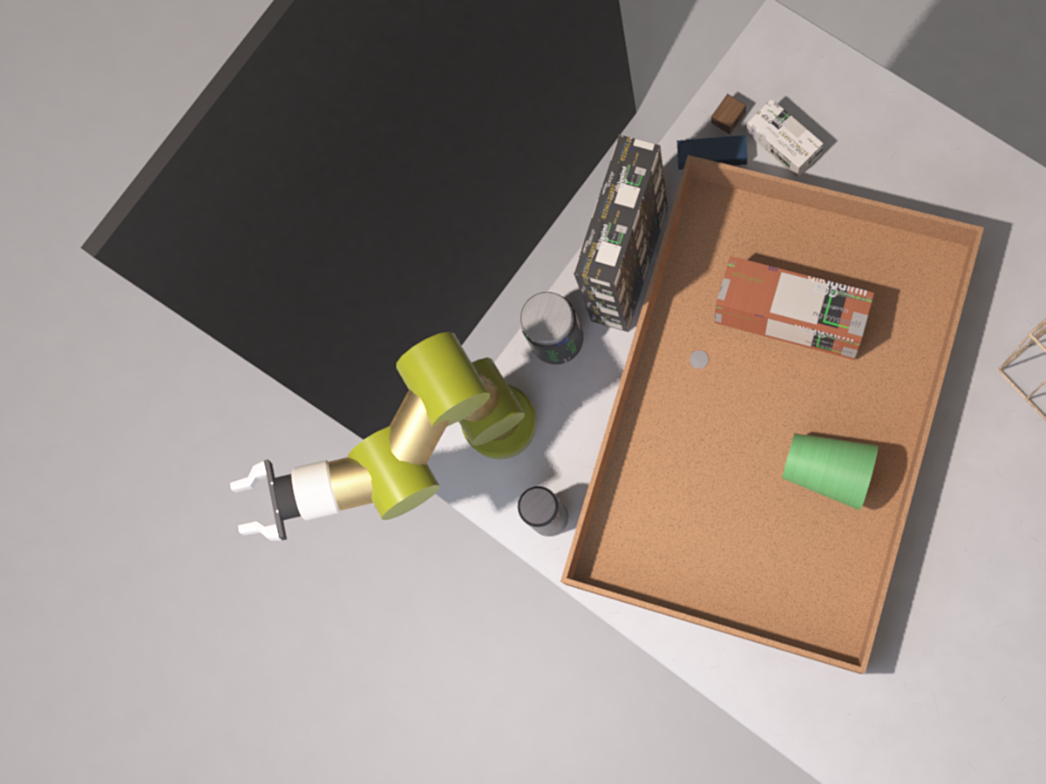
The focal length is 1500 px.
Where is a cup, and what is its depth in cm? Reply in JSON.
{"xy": [832, 468], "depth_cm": 192.4}
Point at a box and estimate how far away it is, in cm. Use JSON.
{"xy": [622, 233], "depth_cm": 184.2}
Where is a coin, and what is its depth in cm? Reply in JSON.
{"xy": [699, 359], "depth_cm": 205.4}
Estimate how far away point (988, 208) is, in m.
2.046
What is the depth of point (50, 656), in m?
3.046
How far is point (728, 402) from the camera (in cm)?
203.9
